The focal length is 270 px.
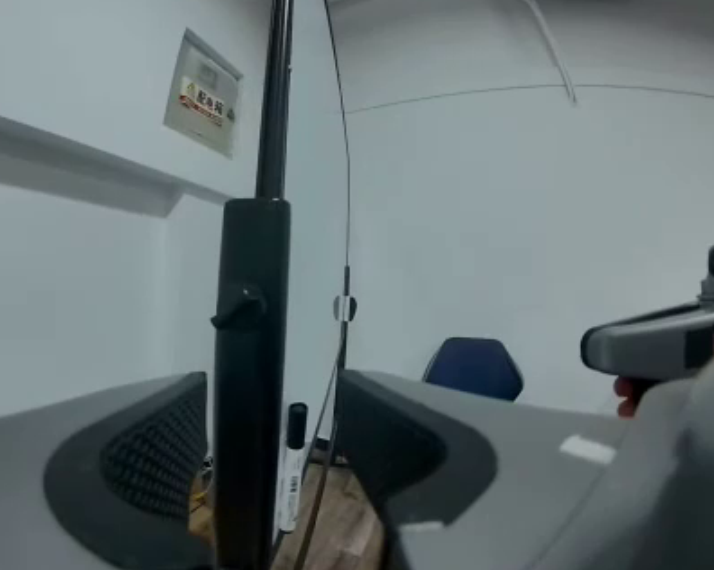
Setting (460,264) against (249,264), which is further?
(460,264)

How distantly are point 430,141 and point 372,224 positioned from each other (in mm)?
575

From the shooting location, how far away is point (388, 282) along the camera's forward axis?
5.017ft

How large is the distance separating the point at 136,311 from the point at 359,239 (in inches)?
47.06

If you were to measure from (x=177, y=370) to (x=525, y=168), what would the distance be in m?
1.99

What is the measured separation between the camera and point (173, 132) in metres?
0.82

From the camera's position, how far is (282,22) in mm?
140

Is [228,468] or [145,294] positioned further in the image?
[145,294]

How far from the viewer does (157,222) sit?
939 mm

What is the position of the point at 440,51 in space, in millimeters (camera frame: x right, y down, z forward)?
(609, -1397, 1355)

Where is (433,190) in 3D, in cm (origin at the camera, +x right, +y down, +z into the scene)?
(43.0, -49.9, 144.5)

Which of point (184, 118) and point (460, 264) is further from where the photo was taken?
point (460, 264)

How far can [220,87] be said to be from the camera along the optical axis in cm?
106.8

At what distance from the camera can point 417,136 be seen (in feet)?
4.72

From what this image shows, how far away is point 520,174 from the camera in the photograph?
1329 mm

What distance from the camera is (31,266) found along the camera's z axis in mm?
459

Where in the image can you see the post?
(253,327)

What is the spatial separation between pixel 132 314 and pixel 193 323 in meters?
0.30
